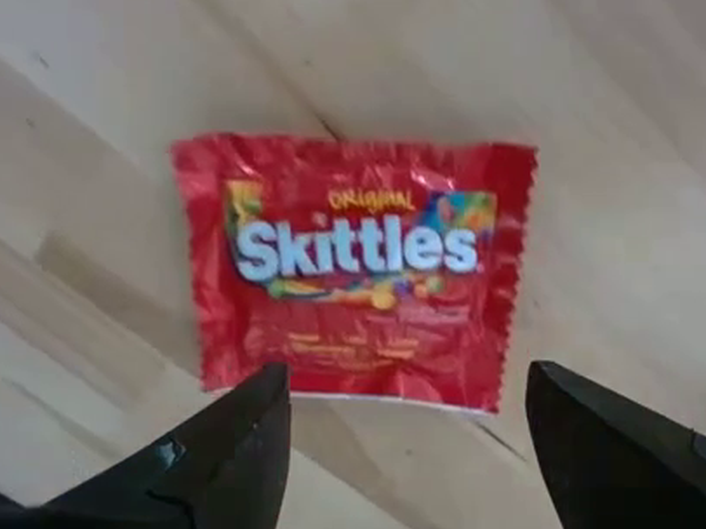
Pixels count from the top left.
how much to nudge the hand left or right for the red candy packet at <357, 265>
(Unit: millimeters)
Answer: 14 millimeters to the left
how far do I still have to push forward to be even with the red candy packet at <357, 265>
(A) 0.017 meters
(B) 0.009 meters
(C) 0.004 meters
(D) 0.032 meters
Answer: (D)
